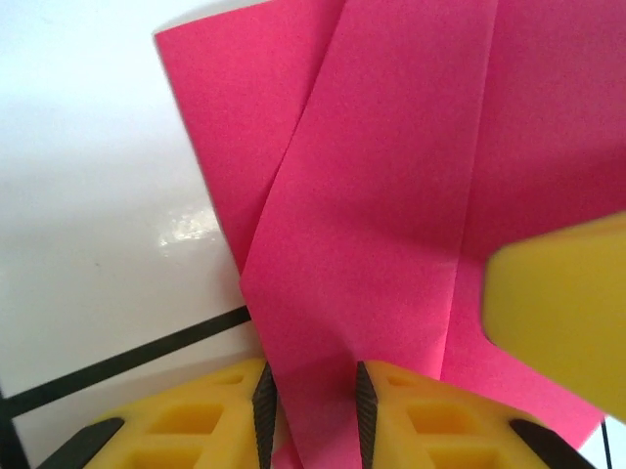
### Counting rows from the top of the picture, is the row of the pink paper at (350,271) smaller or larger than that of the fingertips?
smaller

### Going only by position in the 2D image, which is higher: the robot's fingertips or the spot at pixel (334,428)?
the robot's fingertips

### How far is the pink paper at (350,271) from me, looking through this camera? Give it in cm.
9.5

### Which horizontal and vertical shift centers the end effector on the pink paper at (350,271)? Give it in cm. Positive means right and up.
[+0.8, +2.2]

